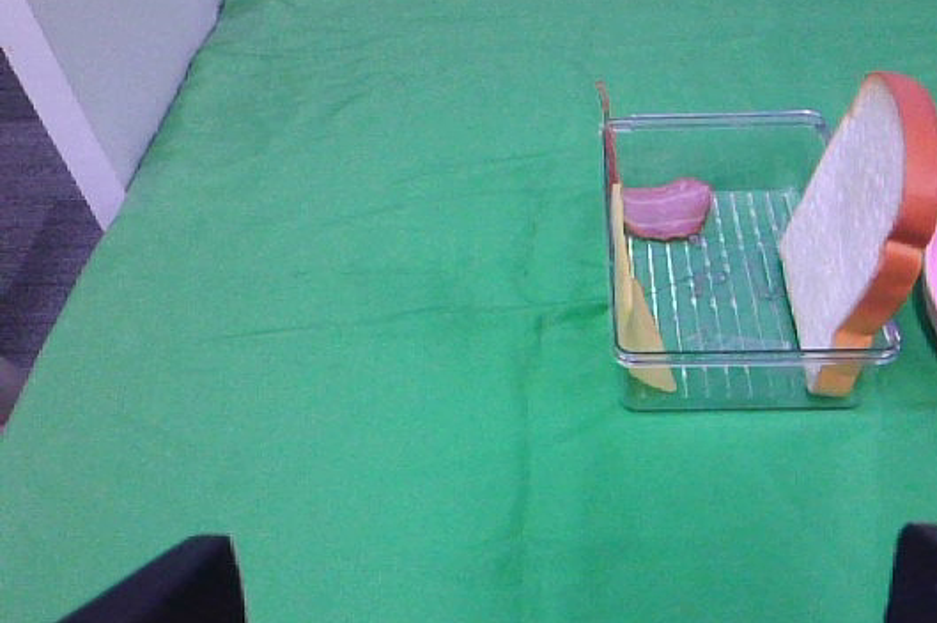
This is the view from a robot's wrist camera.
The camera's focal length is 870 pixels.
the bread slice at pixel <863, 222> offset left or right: Right by 14.0 cm
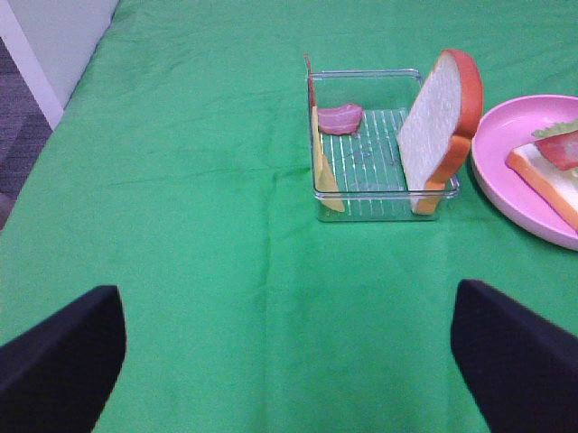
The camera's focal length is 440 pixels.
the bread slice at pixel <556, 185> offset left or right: Right by 26.2 cm
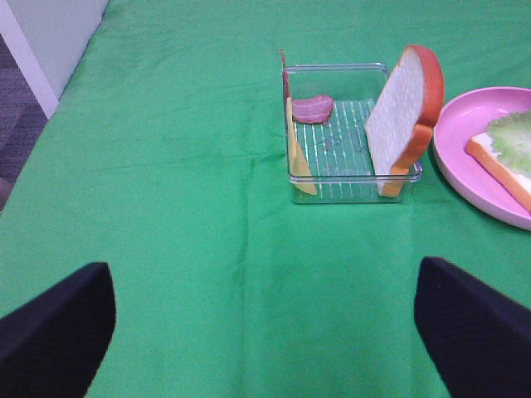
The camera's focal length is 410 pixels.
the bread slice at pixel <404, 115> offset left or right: Right by 14.0 cm
